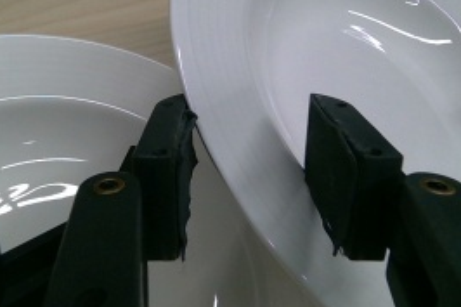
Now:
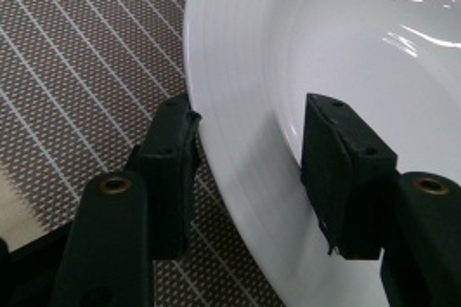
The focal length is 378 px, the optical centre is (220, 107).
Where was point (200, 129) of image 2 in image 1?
on the gripper
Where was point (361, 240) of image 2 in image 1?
on the gripper
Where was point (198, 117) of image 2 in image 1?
on the gripper
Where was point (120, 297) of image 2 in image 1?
on the gripper
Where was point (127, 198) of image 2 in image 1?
on the gripper
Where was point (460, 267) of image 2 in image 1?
on the gripper
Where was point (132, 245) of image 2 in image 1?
on the gripper
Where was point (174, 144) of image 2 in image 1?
on the gripper
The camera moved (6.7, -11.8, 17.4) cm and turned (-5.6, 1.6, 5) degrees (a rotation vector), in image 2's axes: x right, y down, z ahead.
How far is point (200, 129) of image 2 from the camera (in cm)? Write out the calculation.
Same point in image 1: it moves with the camera, so can't triangulate
Estimated depth ≈ 9.3 cm
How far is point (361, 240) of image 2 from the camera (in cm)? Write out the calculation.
Same point in image 1: it moves with the camera, so can't triangulate
Estimated depth ≈ 7.7 cm
